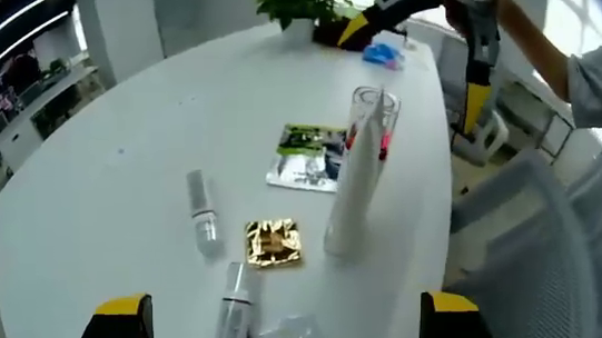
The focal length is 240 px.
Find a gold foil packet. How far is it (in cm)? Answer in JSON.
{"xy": [272, 239], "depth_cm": 26.9}
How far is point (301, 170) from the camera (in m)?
0.338
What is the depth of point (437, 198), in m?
0.298
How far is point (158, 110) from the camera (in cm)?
50.8
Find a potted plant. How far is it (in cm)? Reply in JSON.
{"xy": [302, 2], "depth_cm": 64.4}
